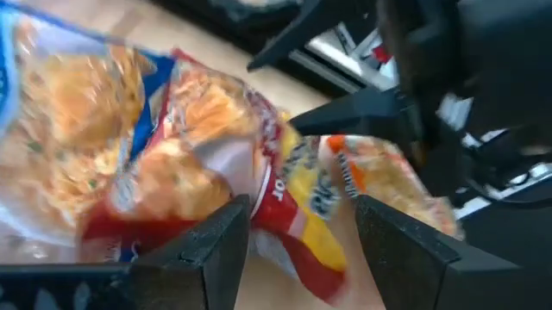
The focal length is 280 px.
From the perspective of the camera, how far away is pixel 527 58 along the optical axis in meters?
0.090

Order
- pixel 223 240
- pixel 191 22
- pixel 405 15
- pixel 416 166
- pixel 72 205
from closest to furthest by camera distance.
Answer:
pixel 223 240
pixel 72 205
pixel 405 15
pixel 416 166
pixel 191 22

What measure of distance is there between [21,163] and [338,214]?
0.569 feet

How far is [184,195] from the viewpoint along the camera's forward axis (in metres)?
0.098

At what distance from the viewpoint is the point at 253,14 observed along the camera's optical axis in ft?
0.833

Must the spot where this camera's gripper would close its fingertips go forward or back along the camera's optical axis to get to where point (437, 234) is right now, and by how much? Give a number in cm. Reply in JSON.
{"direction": "back", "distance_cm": 3.8}

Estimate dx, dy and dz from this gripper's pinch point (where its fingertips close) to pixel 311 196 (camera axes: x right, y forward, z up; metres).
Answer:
(0.006, 0.023, 0.001)

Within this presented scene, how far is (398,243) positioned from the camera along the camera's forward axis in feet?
0.247

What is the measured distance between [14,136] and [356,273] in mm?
179

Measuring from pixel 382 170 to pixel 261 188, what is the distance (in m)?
0.133

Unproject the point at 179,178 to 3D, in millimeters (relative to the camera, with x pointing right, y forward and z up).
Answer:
(-35, 98, -7)

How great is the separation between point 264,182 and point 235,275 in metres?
0.041

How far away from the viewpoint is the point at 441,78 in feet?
0.454

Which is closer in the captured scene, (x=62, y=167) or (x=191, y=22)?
(x=62, y=167)

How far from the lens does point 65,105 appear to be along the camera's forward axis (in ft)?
0.330

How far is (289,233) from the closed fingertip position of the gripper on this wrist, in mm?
16

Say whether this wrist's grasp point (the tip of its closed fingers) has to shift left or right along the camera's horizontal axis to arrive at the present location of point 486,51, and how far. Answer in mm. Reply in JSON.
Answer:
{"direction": "right", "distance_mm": 61}

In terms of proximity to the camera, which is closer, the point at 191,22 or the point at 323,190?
the point at 323,190

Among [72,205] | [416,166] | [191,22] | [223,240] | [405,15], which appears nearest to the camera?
[223,240]

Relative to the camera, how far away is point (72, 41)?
10.8 centimetres

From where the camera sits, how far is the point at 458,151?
0.157 m

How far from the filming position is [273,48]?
0.498 ft

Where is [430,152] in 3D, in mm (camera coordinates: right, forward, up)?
(87, 159, 3)

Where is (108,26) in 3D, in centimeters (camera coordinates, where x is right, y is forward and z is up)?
(-11.7, 19.0, 9.0)

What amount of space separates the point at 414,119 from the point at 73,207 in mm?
165

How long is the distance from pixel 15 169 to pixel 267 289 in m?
0.110

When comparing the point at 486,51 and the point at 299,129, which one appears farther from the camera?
the point at 299,129
